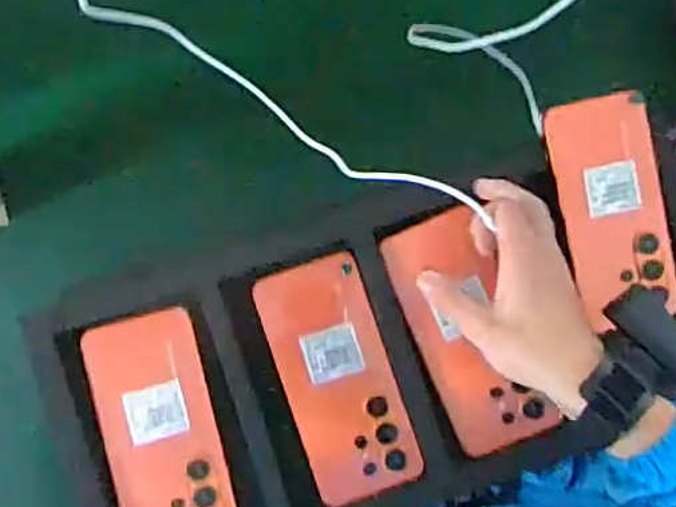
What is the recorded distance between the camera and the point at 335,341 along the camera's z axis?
22.09 inches

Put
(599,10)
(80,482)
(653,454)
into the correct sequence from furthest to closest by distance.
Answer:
(599,10), (80,482), (653,454)

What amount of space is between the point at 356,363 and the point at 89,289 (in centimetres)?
20.2

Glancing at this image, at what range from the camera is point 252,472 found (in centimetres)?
54.6

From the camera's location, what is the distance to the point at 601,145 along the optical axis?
560 millimetres

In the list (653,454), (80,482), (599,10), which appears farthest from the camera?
(599,10)

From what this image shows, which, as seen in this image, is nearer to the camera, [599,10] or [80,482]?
[80,482]

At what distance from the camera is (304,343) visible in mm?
563

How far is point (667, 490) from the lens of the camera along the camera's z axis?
41.2 centimetres

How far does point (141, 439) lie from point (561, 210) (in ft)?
1.13

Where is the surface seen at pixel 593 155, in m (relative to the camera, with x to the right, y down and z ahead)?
(0.189, -0.072, 0.559)

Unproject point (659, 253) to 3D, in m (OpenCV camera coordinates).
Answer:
(0.236, 0.000, 0.559)

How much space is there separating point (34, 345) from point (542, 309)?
0.34 m

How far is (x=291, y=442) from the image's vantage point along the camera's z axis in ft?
1.81

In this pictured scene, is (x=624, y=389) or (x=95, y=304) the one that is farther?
(x=95, y=304)

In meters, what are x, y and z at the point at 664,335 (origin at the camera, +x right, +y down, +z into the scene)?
(0.196, 0.049, 0.458)

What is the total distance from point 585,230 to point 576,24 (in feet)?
1.52

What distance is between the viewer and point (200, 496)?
542 millimetres

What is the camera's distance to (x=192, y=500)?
0.54 metres

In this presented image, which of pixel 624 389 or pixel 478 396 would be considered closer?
pixel 624 389

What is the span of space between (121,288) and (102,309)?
0.071 ft

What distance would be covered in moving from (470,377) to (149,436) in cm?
23.2

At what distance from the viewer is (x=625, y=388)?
16.96 inches
